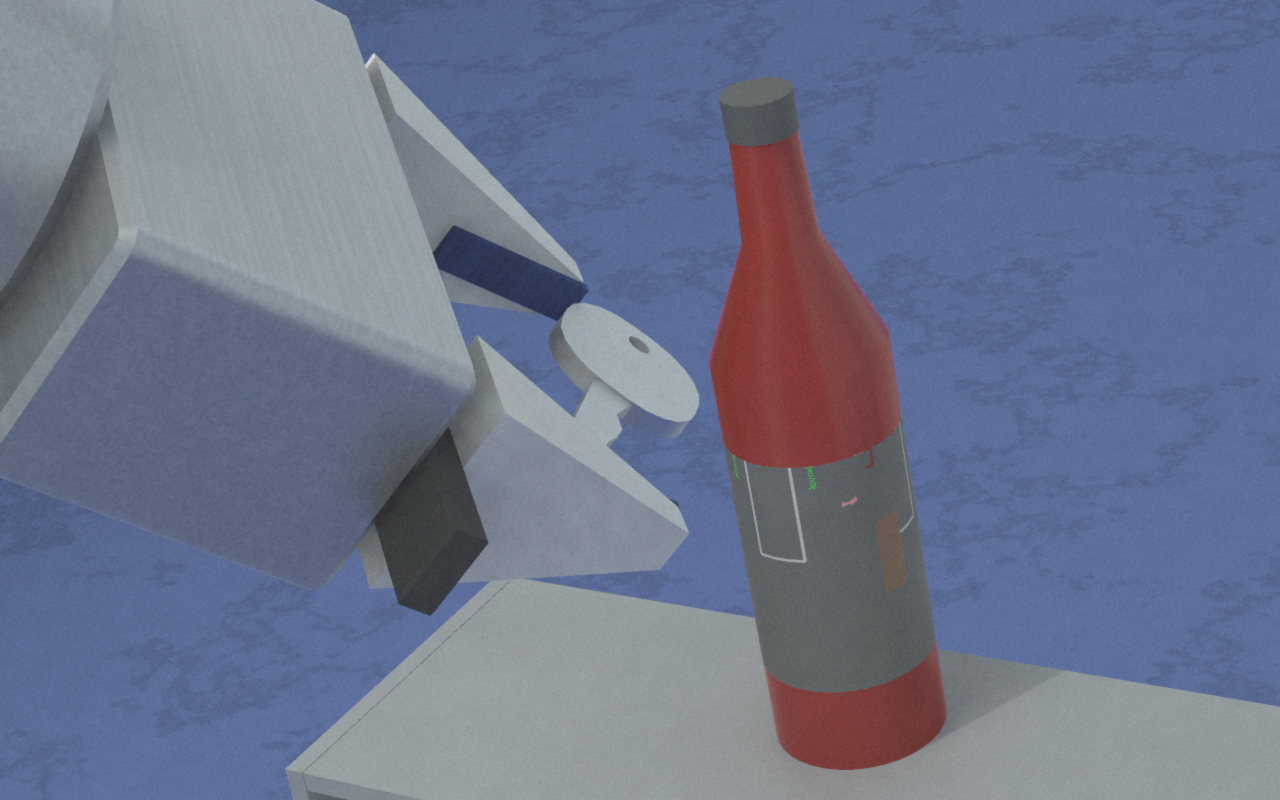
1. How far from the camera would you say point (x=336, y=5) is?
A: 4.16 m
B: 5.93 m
A
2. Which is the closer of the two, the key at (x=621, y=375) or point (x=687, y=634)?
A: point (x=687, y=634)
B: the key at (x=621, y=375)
B
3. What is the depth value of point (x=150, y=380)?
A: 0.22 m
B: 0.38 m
B
